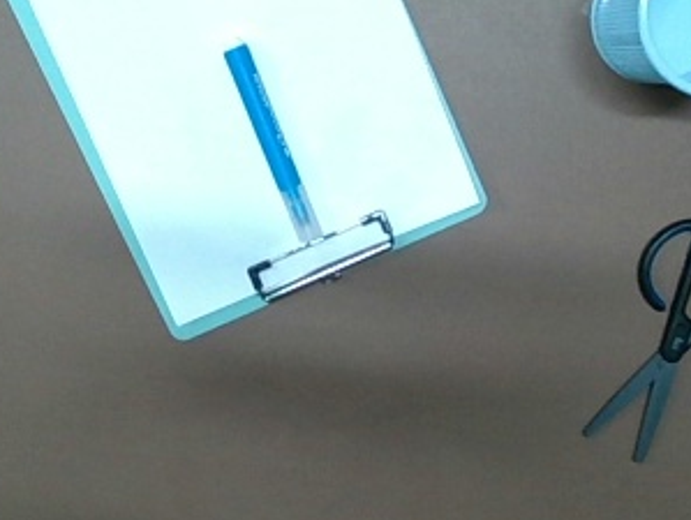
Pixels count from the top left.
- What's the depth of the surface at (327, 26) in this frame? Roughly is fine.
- Close to 546 millimeters.
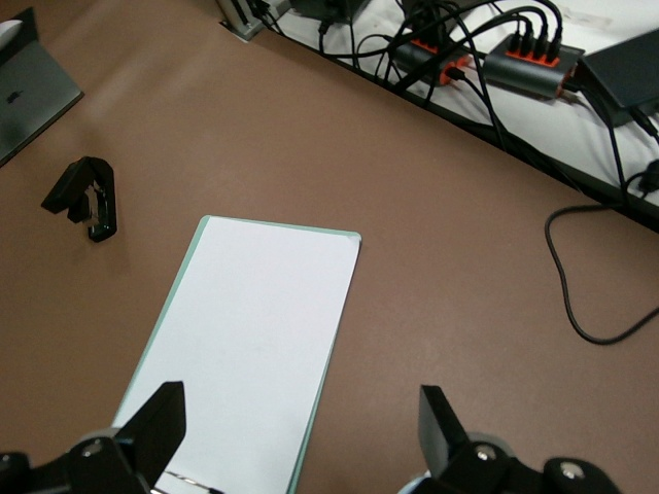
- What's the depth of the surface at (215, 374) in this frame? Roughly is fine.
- Close to 420 millimeters.
